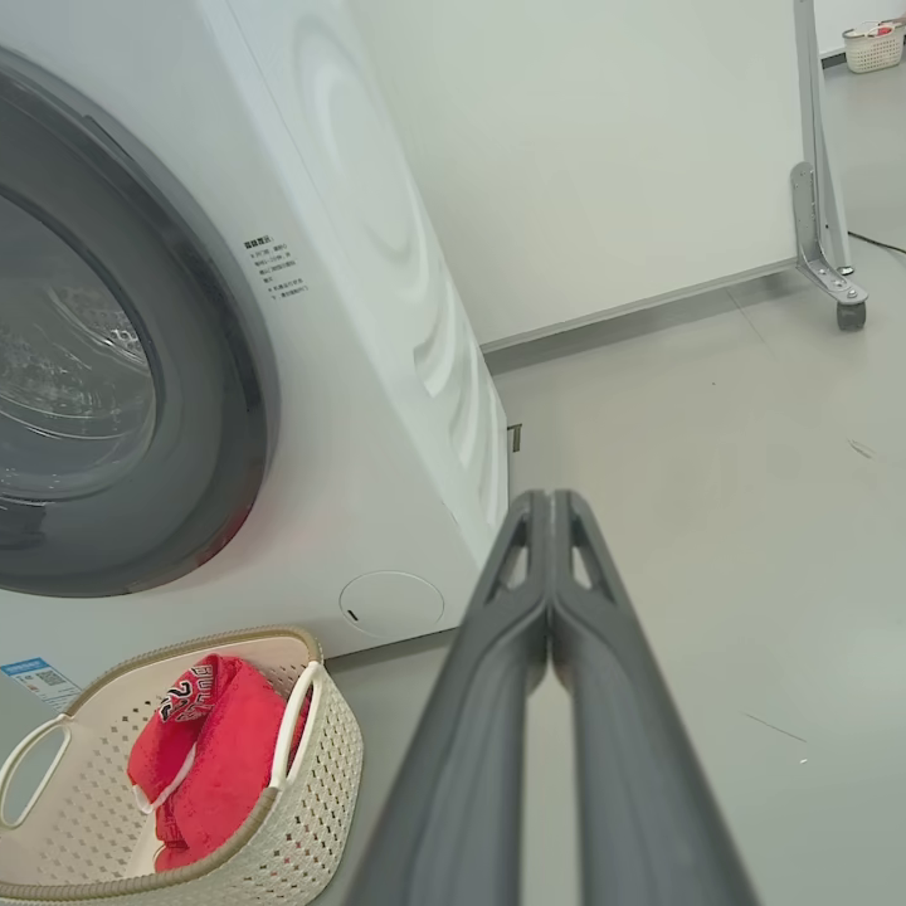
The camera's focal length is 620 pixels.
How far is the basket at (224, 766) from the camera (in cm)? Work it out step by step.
Real size ≈ 31.8 cm
Edge pixels: (3, 766), (360, 766)
Size in pixels = 360 − 3 = 357 px
Distance = focal length × real size ÷ size in pixels = 620 × 31.8 ÷ 357 = 55.2 cm
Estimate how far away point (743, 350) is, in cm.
100.1
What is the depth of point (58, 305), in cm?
47.6
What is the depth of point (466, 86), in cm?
84.7
